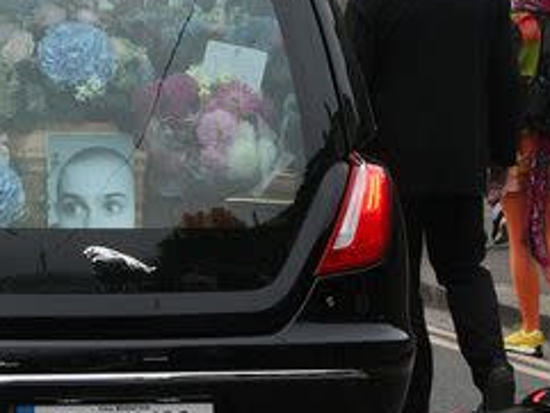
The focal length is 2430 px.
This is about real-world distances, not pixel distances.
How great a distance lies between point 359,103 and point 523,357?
412cm

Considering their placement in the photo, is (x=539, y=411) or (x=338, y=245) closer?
(x=539, y=411)

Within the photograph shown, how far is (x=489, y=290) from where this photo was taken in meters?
8.27

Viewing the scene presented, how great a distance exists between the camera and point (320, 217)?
647cm

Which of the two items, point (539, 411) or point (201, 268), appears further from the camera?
point (201, 268)

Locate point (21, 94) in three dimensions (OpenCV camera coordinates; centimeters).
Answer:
(-67, -29, 639)

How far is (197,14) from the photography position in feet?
21.6

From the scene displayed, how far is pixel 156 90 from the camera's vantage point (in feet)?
21.3

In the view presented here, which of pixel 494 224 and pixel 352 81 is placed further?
pixel 494 224

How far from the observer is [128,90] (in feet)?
21.2

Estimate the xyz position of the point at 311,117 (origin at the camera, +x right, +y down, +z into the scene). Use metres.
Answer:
(0.10, -0.24, 6.56)

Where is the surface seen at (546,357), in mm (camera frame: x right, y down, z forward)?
(1183, 656, 10717)

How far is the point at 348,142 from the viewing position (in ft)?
21.6

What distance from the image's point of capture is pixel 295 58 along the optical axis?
259 inches

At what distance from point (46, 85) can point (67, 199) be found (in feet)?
1.09

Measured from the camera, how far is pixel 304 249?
21.1 feet

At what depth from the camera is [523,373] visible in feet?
33.5

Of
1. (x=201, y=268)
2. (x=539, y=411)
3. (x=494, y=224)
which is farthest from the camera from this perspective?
(x=494, y=224)

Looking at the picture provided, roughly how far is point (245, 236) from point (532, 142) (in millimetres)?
4234

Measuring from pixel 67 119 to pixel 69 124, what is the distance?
2 centimetres

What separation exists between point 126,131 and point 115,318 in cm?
54

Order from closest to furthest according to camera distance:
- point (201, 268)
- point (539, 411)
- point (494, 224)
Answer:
1. point (539, 411)
2. point (201, 268)
3. point (494, 224)

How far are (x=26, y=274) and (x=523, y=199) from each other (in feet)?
15.0
